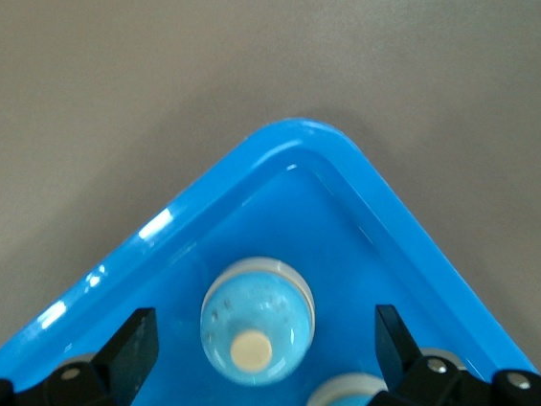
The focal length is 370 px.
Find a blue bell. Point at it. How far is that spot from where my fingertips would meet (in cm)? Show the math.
Where the fingertips would meet: pixel (265, 312), depth ≈ 16.4 cm
Blue bell: pixel (259, 318), depth ≈ 17.7 cm
Ahead = object depth - fingertip depth = 17.7 - 16.4 = 1.3 cm
Right of the fingertips ≈ -0.4 cm
Down from the fingertips ≈ 0.8 cm
Total distance = √(ahead² + right² + down²) = √(1.3² + (-0.4)² + 0.8²) = 1.6 cm
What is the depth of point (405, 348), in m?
0.115
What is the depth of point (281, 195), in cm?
20.9
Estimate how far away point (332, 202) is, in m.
0.208
